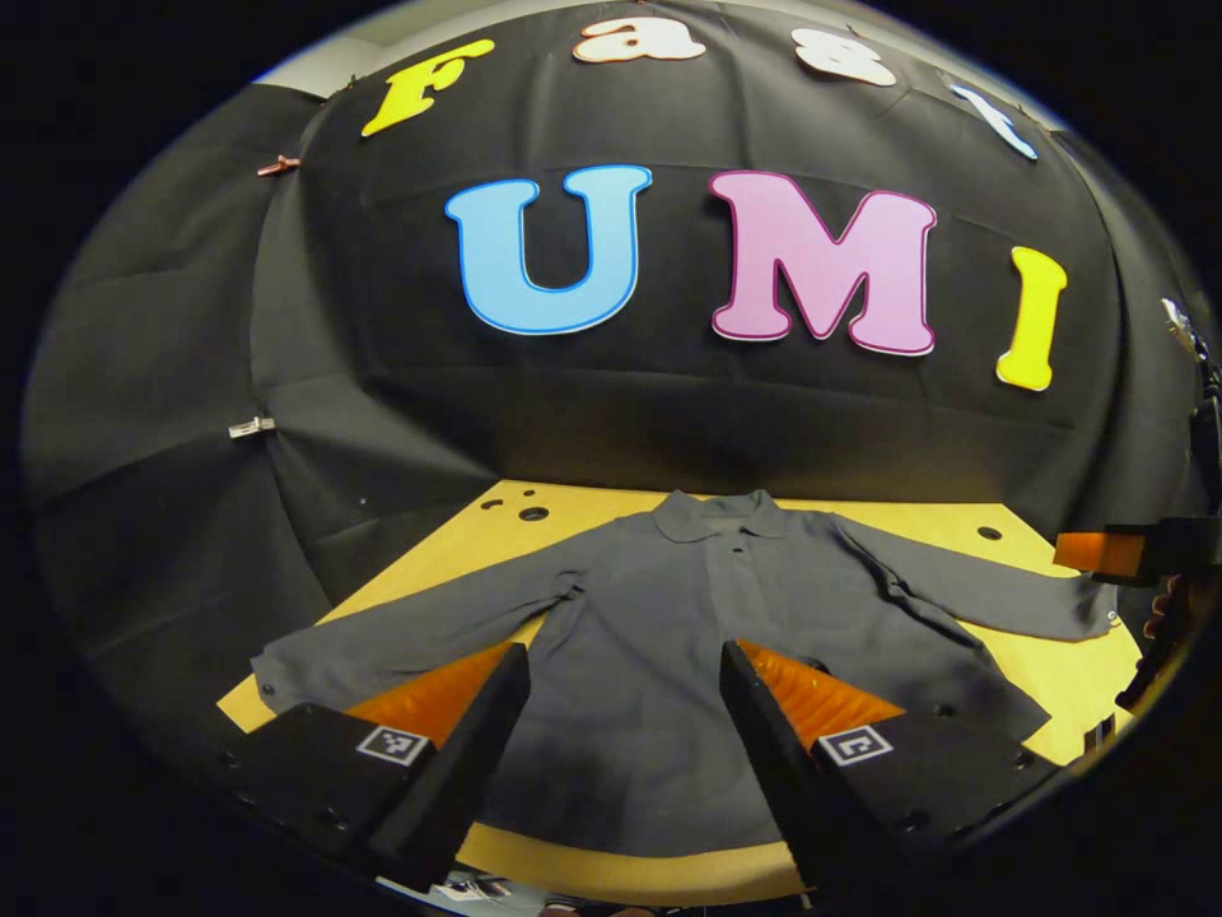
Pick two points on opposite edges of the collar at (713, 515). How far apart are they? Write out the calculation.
Real span ≈ 21.2 cm
Opposite edges: (653, 516), (784, 514)
Span in the image = √((784 − 653)² + (516 − 514)²) = 131 px
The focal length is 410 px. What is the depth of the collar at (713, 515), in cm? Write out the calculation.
Depth = focal length × real span ÷ span in the image = 410 × 21.2 ÷ 131 = 66.4 cm
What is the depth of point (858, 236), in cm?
41.8
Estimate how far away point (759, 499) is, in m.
0.66
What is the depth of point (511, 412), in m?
0.70
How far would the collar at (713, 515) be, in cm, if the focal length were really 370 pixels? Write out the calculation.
Depth = focal length × real span ÷ span in the image = 370 × 21.2 ÷ 131 = 59.9 cm
